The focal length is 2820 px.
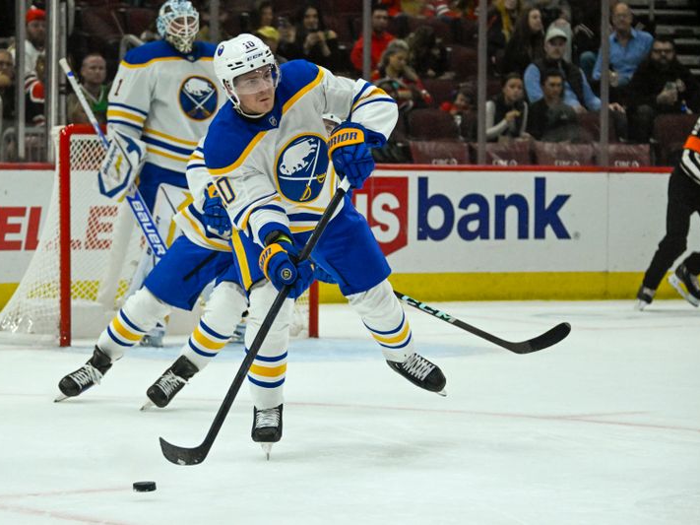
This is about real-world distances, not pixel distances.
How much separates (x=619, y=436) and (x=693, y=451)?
460 millimetres

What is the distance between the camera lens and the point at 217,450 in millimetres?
7030

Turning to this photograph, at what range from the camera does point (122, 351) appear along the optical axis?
871 cm

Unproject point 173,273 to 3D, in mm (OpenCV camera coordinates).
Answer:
(-545, 33, 8724)

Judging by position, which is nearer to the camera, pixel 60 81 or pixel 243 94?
pixel 243 94

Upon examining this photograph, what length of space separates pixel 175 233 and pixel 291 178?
4762 mm

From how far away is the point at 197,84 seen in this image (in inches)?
463

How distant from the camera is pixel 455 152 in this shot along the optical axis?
16.6 m

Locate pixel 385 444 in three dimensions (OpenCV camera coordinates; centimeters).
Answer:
(9, 47, 728)

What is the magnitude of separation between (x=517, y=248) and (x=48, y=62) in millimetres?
3430

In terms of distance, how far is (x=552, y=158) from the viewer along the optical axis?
1691cm

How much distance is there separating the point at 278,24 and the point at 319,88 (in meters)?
8.77

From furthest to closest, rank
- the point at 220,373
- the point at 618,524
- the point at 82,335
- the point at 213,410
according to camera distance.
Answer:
the point at 82,335 > the point at 220,373 > the point at 213,410 > the point at 618,524

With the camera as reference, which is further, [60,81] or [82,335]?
[60,81]

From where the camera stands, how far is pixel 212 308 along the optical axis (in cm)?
803

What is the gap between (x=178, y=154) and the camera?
1172 cm

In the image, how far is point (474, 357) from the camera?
11245 millimetres

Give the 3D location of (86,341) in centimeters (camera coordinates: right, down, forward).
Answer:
(-114, 34, 1217)

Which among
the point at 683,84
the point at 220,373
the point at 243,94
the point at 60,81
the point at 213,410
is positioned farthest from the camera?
the point at 683,84

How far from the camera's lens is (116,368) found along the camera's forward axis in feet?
34.0

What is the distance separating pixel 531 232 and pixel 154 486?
10713 millimetres

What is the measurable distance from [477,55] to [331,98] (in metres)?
9.05
